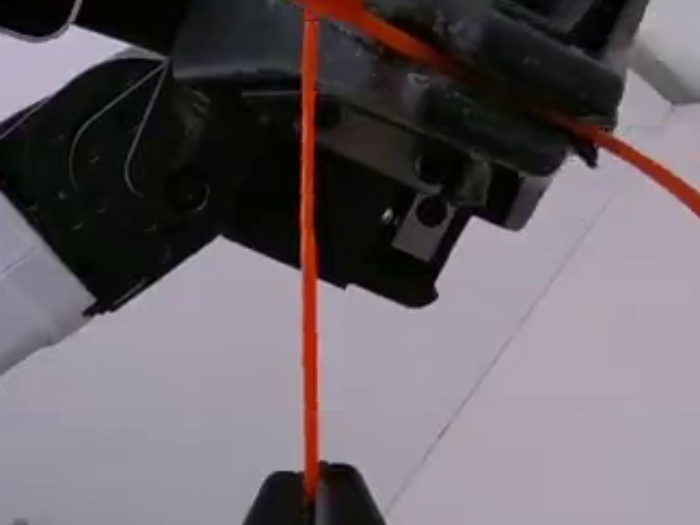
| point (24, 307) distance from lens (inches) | 9.6 |
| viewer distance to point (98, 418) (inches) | 32.8 |
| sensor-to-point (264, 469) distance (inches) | 34.4 |
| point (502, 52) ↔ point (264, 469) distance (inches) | 33.1 |
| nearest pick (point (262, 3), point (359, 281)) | point (262, 3) |
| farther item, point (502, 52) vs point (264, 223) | point (264, 223) |
